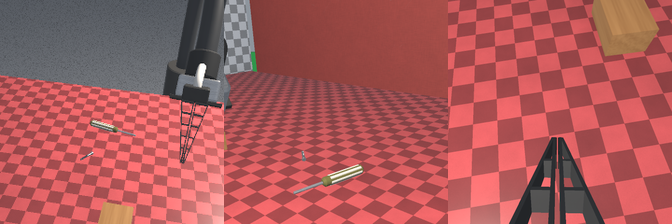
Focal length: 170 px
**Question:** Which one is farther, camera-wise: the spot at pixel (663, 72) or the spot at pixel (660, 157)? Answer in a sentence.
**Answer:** Checking the spot at pixel (663, 72) against the spot at pixel (660, 157), the farther from the camera turns out to be the spot at pixel (663, 72).

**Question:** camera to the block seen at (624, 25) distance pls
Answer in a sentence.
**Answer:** The block seen at (624, 25) lies at roughly 17.7 centimetres from the camera.

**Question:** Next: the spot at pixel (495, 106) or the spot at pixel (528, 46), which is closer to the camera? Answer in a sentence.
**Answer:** Depth-wise, of the spot at pixel (495, 106) and the spot at pixel (528, 46), the nearer is the spot at pixel (495, 106).

